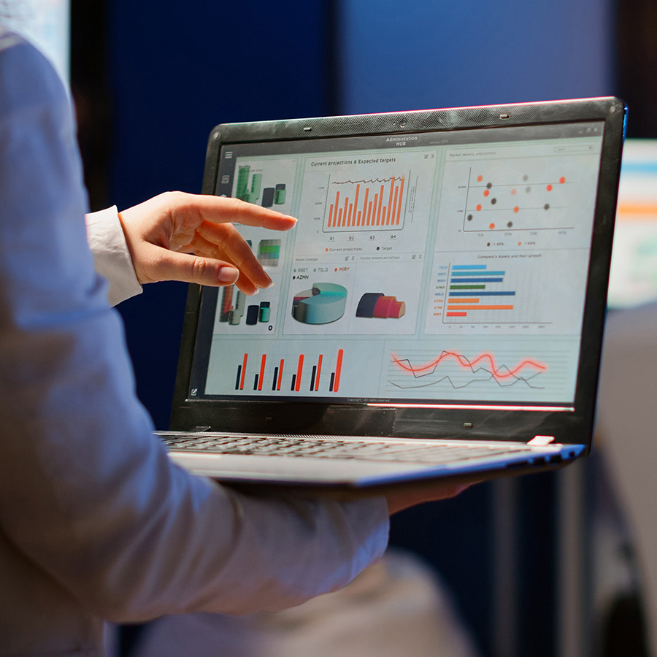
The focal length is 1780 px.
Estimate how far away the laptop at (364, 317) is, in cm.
129.6
